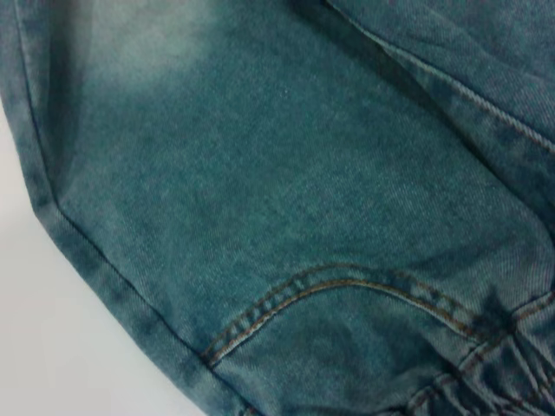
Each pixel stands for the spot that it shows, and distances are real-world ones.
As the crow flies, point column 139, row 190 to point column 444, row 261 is 5.8 inches.
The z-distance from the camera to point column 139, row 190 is 10.2 inches.
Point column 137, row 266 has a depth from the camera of 9.8 inches.
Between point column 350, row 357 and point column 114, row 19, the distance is 8.5 inches.
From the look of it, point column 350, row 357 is 8.4 inches from the camera.
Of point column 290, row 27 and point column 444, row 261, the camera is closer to point column 444, row 261.
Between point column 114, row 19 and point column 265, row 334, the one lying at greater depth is point column 114, row 19.
